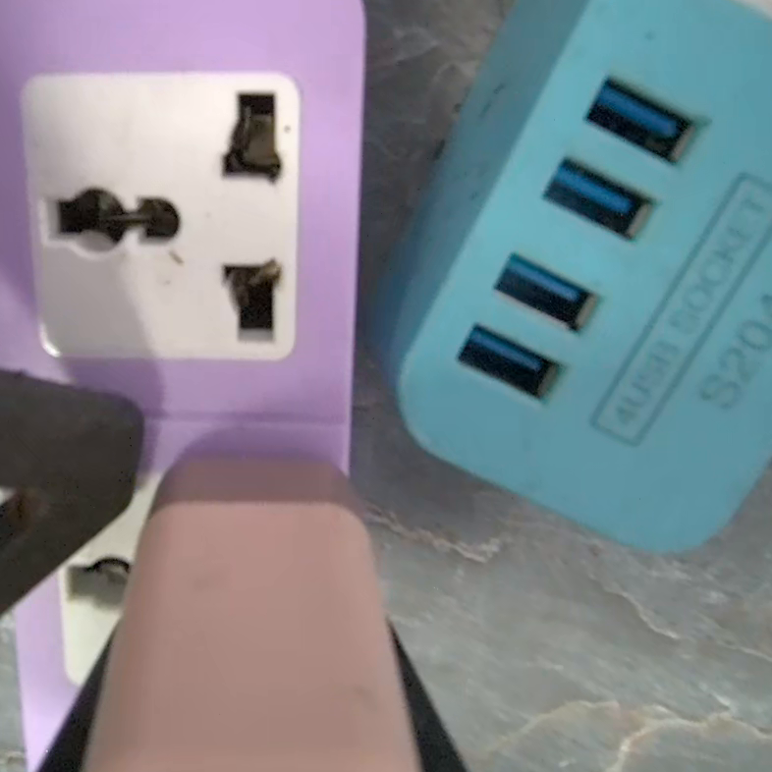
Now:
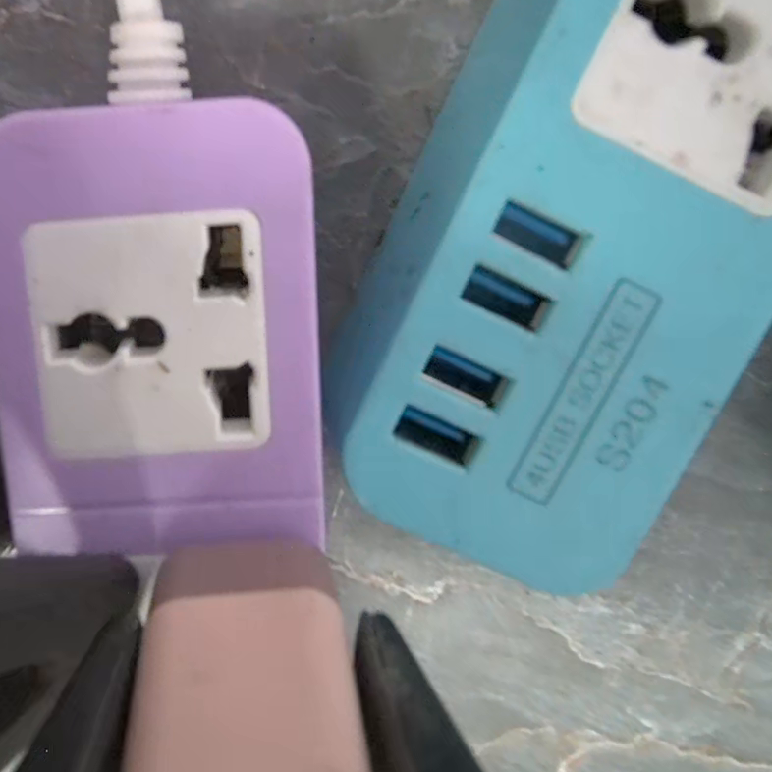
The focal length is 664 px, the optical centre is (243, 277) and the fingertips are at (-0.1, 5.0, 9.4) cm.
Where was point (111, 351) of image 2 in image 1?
[117, 237]
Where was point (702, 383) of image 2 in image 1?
out of view
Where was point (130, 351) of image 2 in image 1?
[138, 237]
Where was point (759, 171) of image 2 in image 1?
out of view
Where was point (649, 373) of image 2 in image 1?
[770, 291]
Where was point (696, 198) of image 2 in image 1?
out of view
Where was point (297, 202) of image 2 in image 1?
[345, 69]
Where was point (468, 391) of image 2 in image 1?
[548, 310]
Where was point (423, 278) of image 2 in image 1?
[499, 174]
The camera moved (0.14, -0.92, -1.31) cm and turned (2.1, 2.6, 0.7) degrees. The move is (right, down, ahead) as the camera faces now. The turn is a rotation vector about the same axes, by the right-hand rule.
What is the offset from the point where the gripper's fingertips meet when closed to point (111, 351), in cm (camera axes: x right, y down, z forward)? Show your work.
Match in image 1: (117, 237)
Lens distortion: small, but non-square pixels can throw off triangulation
Estimated depth ~ 9.9 cm
Right of the camera = (x - centre x) * depth / focal length = (111 - 243) * 9.9 / 664 = -2.0 cm
Down from the camera = (y - centre y) * depth / focal length = (351 - 277) * 9.9 / 664 = 1.1 cm
From the fingertips = (right, down, depth) - fingertips = (-2.0, 1.1, 9.9) - (-0.1, 5.0, 9.4) = (-1.9, -3.9, 0.5) cm
Is that point where the fingertips would close? no
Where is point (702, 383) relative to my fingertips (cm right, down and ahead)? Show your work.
Match in image 1: out of view, so can't triangulate
Estimated depth ~ 9.7 cm
Right of the camera = (x - centre x) * depth / focal length = (702 - 243) * 9.7 / 664 = 6.7 cm
Down from the camera = (y - centre y) * depth / focal length = (383 - 277) * 9.7 / 664 = 1.5 cm
From the fingertips = (right, down, depth) - fingertips = (6.7, 1.5, 9.7) - (-0.1, 5.0, 9.4) = (6.8, -3.5, 0.3) cm
Is that point where the fingertips would close? no
